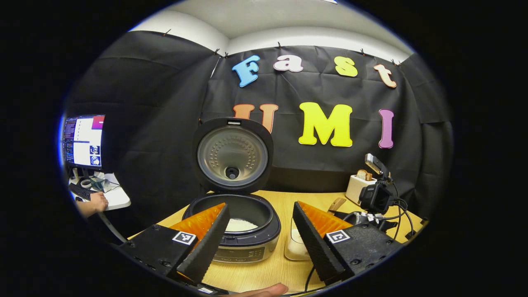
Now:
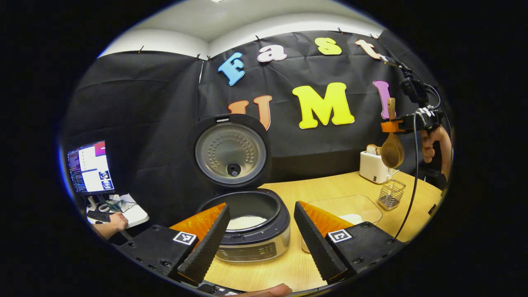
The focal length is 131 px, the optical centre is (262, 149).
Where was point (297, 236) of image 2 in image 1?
[282, 243]
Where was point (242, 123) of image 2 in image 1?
[252, 130]
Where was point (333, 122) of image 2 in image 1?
[332, 143]
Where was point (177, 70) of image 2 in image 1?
[193, 61]
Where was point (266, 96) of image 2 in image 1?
[273, 105]
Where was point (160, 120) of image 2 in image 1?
[163, 107]
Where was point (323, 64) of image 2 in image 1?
[335, 84]
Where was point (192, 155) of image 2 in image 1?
[194, 151]
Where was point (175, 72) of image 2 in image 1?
[191, 62]
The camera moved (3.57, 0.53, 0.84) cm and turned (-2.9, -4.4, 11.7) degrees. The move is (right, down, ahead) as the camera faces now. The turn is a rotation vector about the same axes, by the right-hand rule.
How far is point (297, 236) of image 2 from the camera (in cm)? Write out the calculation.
In image 1: (282, 243)
Lens distortion: too large to triangulate
Estimated depth ≈ 27.3 cm
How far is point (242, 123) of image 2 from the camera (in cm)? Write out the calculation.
In image 1: (252, 130)
Lens distortion: small
Without the rotation = (252, 130) rotated by (2.9, 4.4, -11.7) degrees = (258, 125)
Parallax in x = 258 - 242 = 16 px
Pixels from centre = 258 - 262 = -4 px
Depth = (focal length * move right - pixels from centre * move ahead) / parallax = (131 * 3.57 - (-4) * 0.84) / 16 = (467.67 - (-3.36)) / 16 = 471.03 / 16 = 29.4 cm
